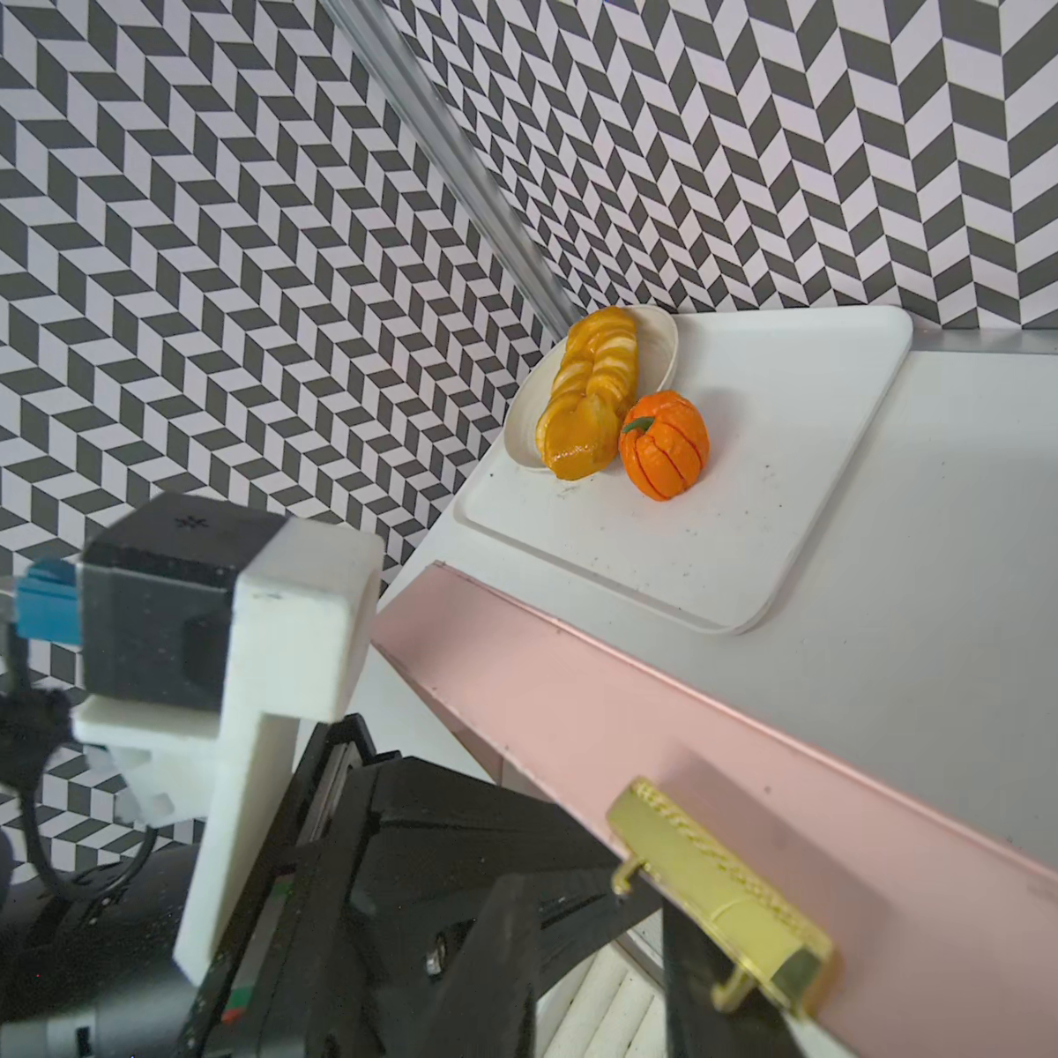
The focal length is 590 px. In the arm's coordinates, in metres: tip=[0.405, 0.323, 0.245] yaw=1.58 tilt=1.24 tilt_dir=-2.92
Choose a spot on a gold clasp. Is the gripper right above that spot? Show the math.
Gold clasp: pixel (717, 915)
Spot straight below the gripper: (854, 1017)
Error right in the picture ≈ 0.025 m (measured in the arm's xy plane; from this camera angle, the point appears left of the landing spot)
Error up in the picture ≈ -0.008 m (measured in the arm's xy plane; from this camera angle, the point appears above the landing spot)
Picture right, in the arm's axes = (cos(yaw), sin(yaw)) = (cos(1.58), sin(1.58)) = (-0.009, 1.000)
Picture up, in the arm's axes = (-sin(yaw), cos(yaw)) = (-1.000, -0.009)
Move = error right × picture right + error up × picture up = 0.025 × (-0.009, 1.000) + (-0.008) × (-1.000, -0.009) = (0.008, 0.025) m
Goal = tip + move = (0.405, 0.323) + (0.008, 0.025) = (0.413, 0.348) m
Distance to move = √(0.008² + 0.025²) = 0.026 m
Lined up (within 0.02 m)? 0.026 ≥ 0.02, so no
